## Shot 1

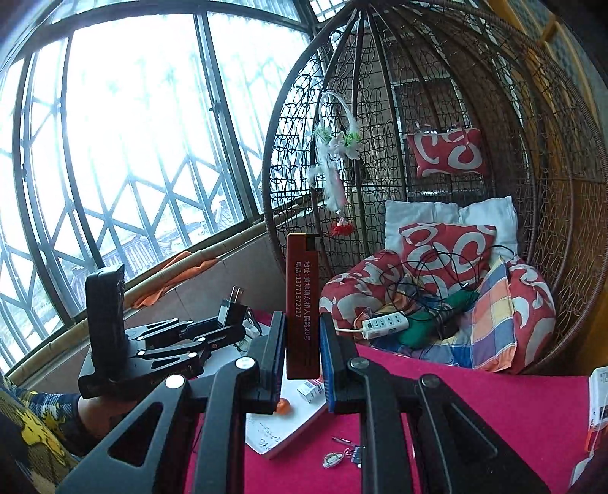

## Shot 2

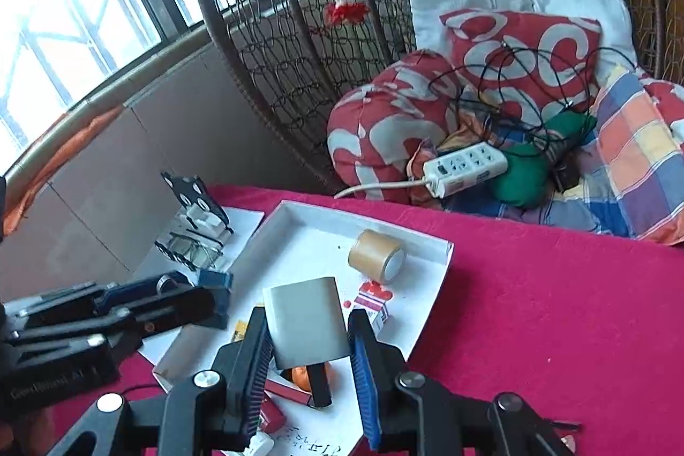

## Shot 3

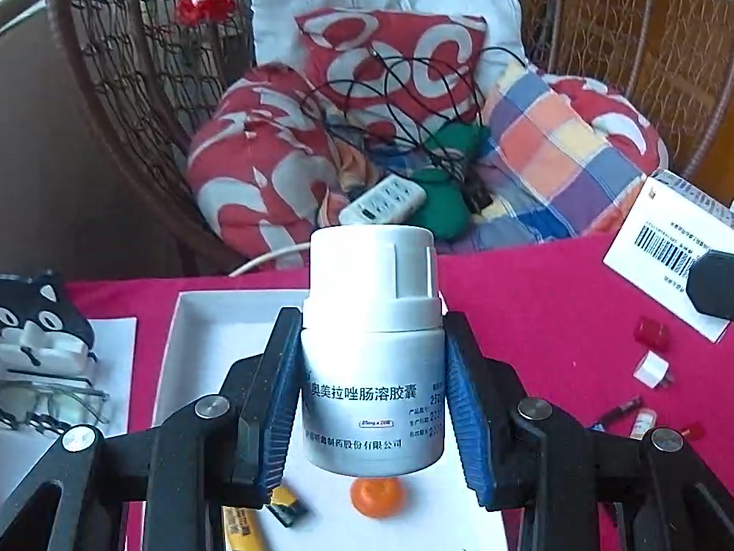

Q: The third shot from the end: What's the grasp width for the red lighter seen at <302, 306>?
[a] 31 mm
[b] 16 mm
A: b
